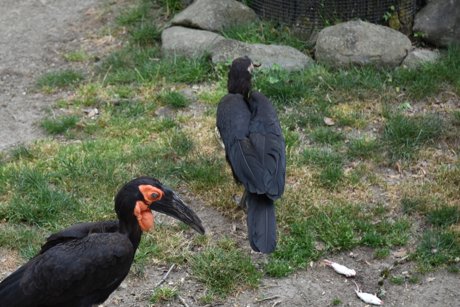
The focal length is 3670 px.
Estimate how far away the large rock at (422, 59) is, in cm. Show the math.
Edges: (401, 64), (438, 53)
Physical size ≈ 13.9 cm
Apparent size = √((438 − 401)² + (64 − 53)²) = 39 px
Distance = focal length × physical size / apparent size = 3670 × 13.9 / 39 = 1308.0 cm
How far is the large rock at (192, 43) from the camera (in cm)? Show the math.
Edges: (161, 35), (223, 38)
Physical size ≈ 22.5 cm
Apparent size = √((223 − 161)² + (38 − 35)²) = 62 px
Distance = focal length × physical size / apparent size = 3670 × 22.5 / 62 = 1331.9 cm
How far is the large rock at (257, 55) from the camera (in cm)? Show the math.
Edges: (210, 49), (313, 62)
Physical size ≈ 37.5 cm
Apparent size = √((313 − 210)² + (62 − 49)²) = 104 px
Distance = focal length × physical size / apparent size = 3670 × 37.5 / 104 = 1323.3 cm
